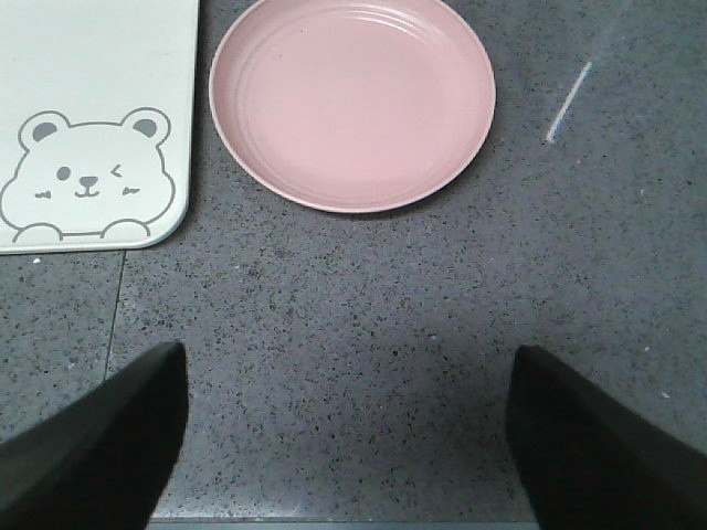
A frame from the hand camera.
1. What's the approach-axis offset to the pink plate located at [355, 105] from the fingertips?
309 mm in the pointing direction.
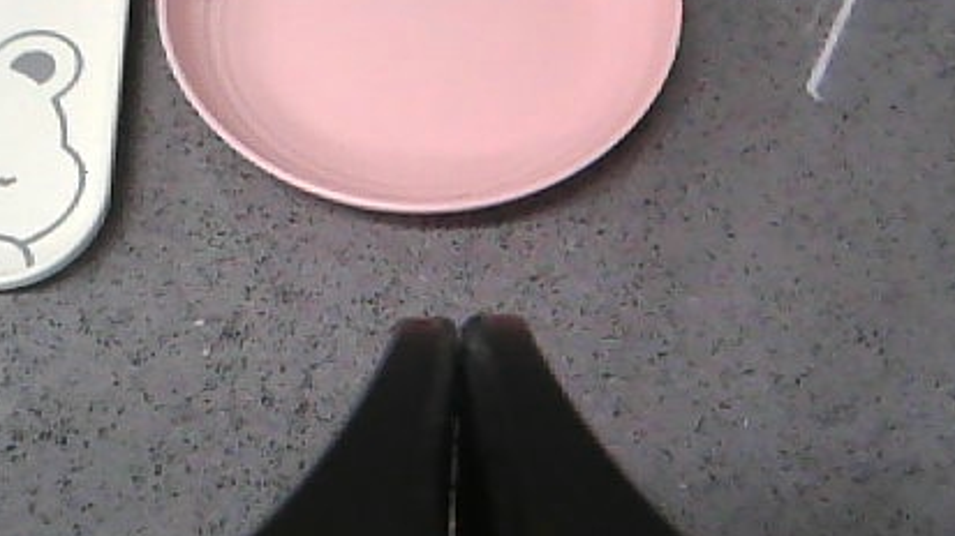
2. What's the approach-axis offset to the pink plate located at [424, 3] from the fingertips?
340 mm in the pointing direction.
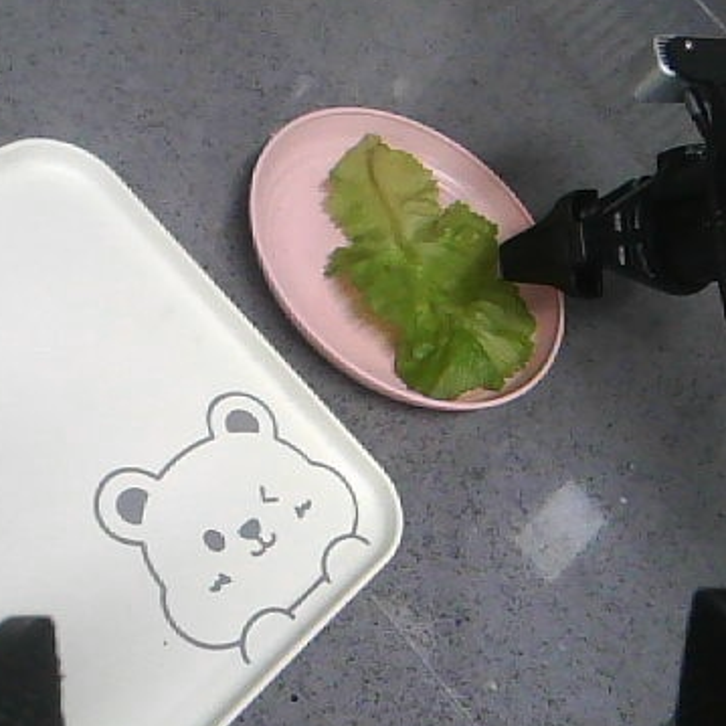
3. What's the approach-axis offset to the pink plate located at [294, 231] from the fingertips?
442 mm in the pointing direction.
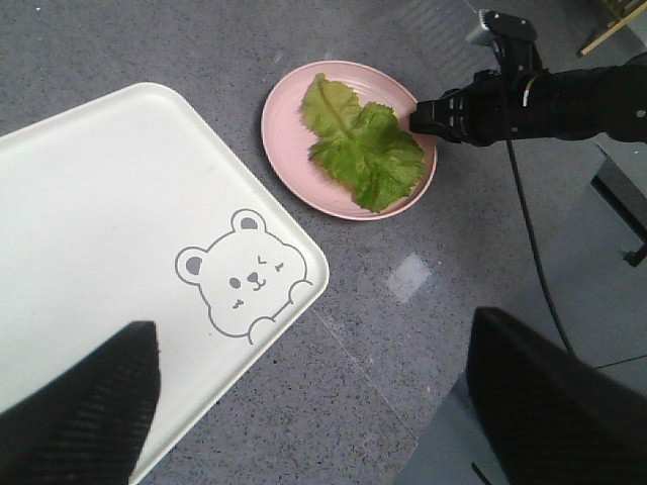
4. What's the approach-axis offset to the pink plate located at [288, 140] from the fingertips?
436 mm in the pointing direction.
